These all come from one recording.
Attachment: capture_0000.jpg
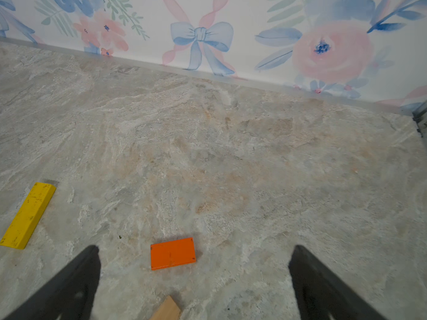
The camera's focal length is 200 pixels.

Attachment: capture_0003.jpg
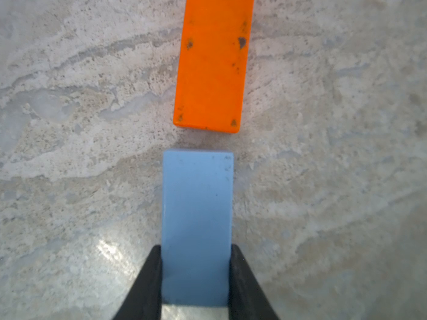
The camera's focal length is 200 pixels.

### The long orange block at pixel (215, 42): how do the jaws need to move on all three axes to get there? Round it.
0.01m right, 0.08m up, 0.03m forward

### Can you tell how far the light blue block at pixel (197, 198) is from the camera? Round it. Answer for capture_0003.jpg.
Around 0.08m

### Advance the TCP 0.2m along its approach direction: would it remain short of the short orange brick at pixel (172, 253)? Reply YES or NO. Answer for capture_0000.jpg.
NO

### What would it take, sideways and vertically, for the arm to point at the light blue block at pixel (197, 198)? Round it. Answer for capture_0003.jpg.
0.00m left, 0.03m up

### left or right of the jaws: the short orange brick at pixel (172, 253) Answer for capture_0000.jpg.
Left

